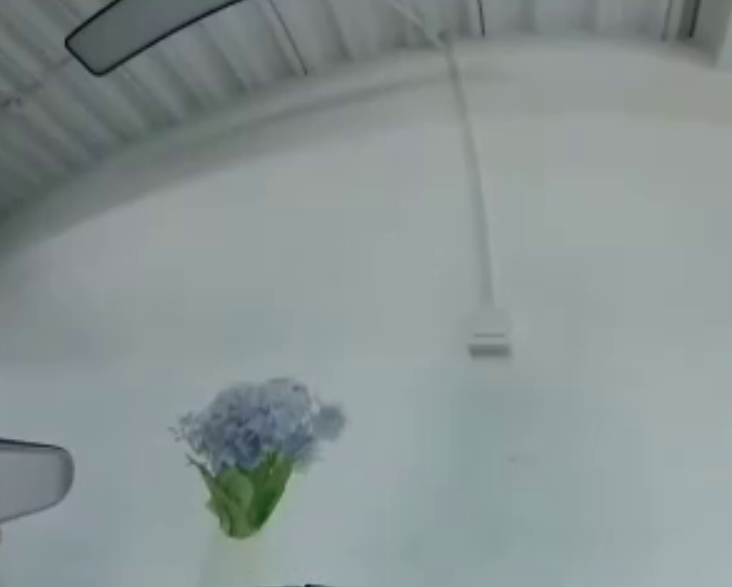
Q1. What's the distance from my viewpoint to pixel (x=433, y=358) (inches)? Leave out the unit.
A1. 32.4

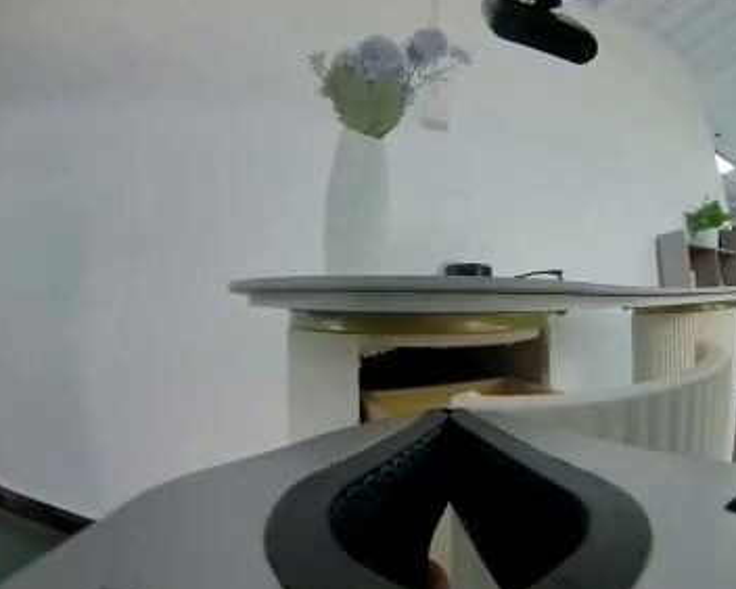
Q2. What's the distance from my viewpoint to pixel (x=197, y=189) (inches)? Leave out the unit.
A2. 31.4

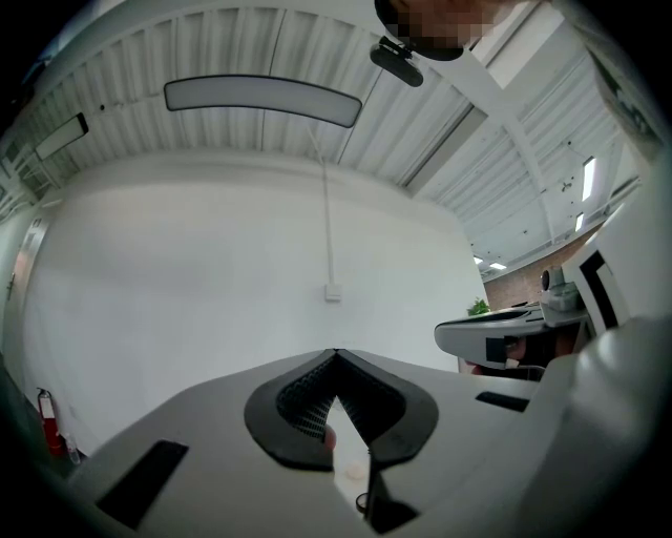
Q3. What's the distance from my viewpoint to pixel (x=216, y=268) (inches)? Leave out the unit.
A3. 27.7

